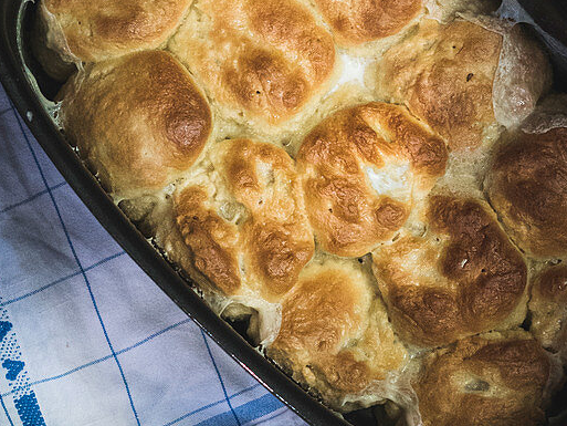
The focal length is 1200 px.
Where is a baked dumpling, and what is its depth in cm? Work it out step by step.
Position in the image: (238, 222)
Edges: (224, 138), (253, 308)
Apparent span = sqrt((253 - 224)^2 + (308 - 138)^2) = 172 px
True span: about 7.2 cm
Depth = focal length * true span / apparent span = 1200 * 7.2 / 172 = 50.2 cm
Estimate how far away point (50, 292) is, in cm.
58.9
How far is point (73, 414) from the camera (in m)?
0.592
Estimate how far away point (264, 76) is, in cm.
50.0
